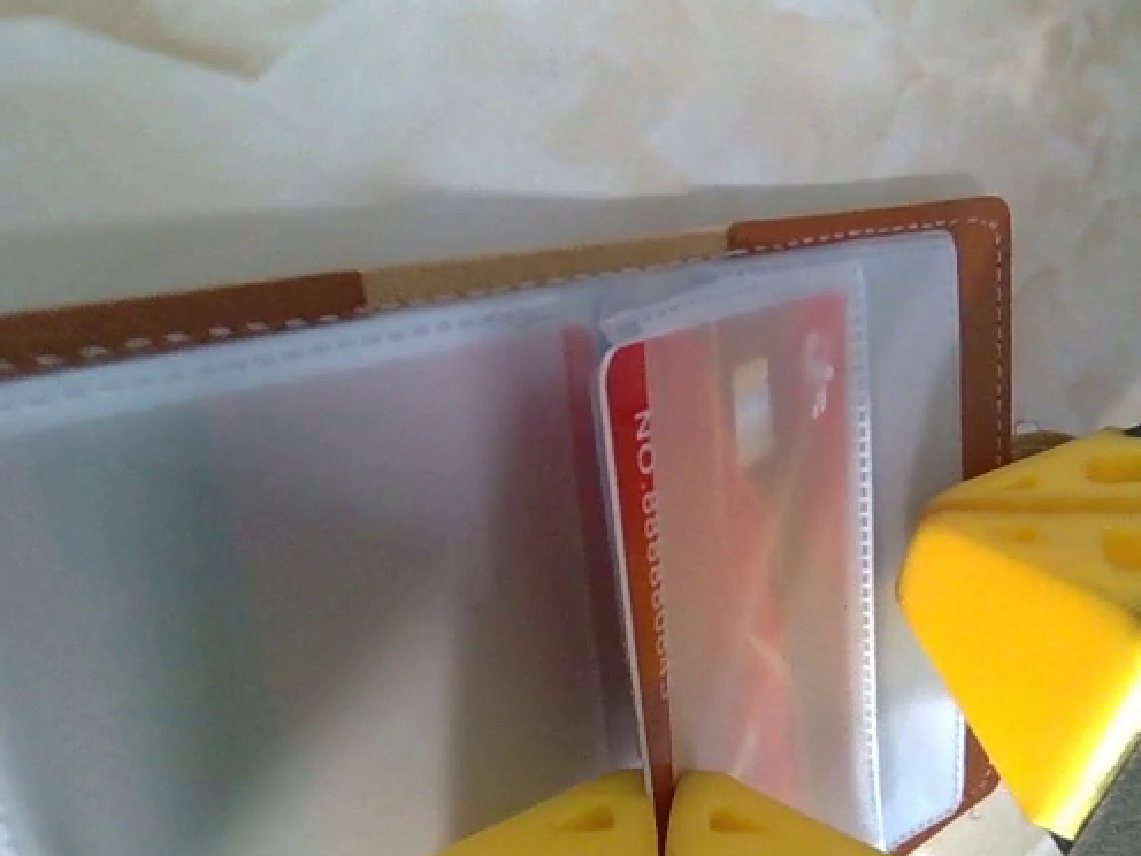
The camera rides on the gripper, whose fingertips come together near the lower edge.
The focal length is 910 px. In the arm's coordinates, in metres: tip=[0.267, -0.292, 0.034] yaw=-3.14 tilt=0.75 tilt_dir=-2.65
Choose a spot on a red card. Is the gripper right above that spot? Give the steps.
Red card: pixel (739, 544)
Spot straight below the gripper: (577, 772)
Gap right in the image ≈ 0.018 m
Gap up in the image ≈ 0.026 m
Image right, in the arm's axes = (cos(yaw), sin(yaw)) = (cos(-3.14), sin(-3.14)) = (-1.000, -0.002)
Image up, in the arm's axes = (-sin(yaw), cos(yaw)) = (0.002, -1.000)
Move = gap right · image right + gap up · image up = 0.018 · (-1.000, -0.002) + 0.026 · (0.002, -1.000) = (-0.018, -0.026) m
New position = tip + move = (0.267, -0.292) + (-0.018, -0.026) = (0.249, -0.318) m
Distance to move = √((-0.018)² + (-0.026)²) = 0.032 m
Lined up (within 0.02 m)? 0.032 ≥ 0.02, so no
